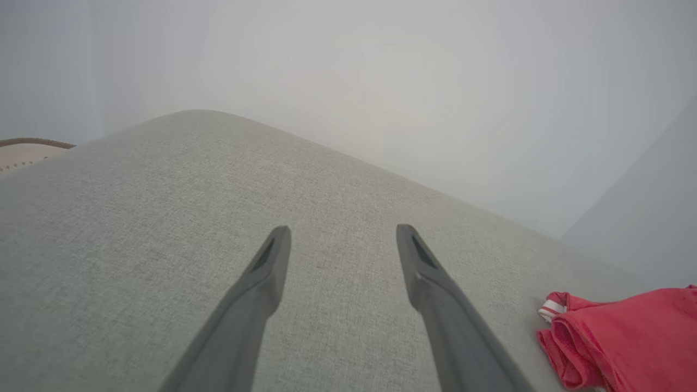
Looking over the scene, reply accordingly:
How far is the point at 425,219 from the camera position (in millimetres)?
356

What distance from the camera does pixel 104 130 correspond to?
770 millimetres

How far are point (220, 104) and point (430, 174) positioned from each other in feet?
1.88

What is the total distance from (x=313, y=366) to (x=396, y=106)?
0.57 metres

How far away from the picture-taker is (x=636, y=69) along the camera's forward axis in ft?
1.69

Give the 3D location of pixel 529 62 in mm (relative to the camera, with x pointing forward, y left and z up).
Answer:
(546, -382, 263)

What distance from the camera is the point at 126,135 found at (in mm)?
335

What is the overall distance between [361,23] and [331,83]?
139 mm

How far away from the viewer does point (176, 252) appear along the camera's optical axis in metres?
0.21

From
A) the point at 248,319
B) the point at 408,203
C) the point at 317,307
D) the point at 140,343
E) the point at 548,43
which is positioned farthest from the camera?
the point at 548,43

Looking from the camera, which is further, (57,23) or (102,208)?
(57,23)

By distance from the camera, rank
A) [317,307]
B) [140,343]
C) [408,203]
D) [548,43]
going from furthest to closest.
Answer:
1. [548,43]
2. [408,203]
3. [317,307]
4. [140,343]

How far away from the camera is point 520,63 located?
0.55 metres

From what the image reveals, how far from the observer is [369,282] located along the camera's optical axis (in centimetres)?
24.6

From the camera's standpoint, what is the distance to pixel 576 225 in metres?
0.72

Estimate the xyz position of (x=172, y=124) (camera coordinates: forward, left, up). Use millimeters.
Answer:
(390, 256, 94)

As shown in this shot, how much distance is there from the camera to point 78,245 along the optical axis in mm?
192

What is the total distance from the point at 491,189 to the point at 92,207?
0.78 m

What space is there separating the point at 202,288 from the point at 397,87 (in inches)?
22.12

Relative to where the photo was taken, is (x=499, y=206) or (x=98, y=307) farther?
(x=499, y=206)

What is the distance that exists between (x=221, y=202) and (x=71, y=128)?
0.78m

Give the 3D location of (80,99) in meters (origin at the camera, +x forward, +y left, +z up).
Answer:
(0.689, 0.716, 0.241)

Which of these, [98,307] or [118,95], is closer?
[98,307]
